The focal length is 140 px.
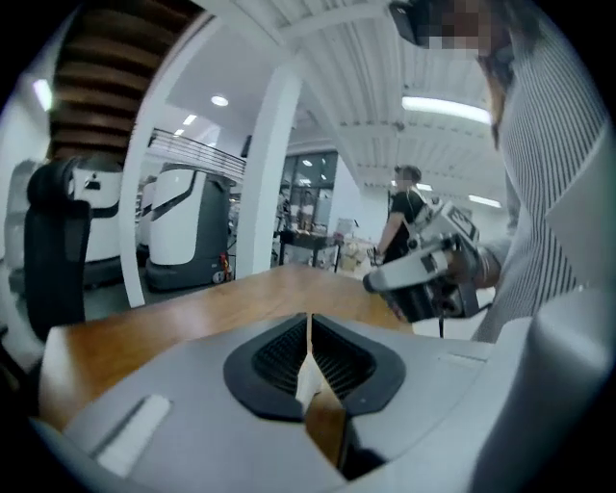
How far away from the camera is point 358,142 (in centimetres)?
253.5

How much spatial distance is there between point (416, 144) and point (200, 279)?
3828 mm

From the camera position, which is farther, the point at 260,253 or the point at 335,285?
the point at 260,253

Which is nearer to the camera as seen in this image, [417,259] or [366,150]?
[417,259]

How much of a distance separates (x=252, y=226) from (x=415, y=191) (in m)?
1.25

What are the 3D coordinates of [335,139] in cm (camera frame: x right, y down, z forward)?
(48.3, -186.8, 220.4)

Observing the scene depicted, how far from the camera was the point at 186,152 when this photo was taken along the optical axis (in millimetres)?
3425

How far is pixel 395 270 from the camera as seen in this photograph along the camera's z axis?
0.14 metres

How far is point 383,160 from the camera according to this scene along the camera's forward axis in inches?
119.09

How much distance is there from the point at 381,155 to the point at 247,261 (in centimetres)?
356.6

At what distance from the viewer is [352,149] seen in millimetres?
2851

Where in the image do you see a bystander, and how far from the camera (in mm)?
(405,214), 919 mm

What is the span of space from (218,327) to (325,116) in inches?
97.72

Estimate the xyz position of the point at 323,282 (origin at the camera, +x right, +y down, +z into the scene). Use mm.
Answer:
(65, 154, 583)

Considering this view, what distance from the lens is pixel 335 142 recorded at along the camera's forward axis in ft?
7.54

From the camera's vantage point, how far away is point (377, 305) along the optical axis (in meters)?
0.43

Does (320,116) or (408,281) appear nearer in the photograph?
(408,281)

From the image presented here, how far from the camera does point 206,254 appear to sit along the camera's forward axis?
1046 millimetres
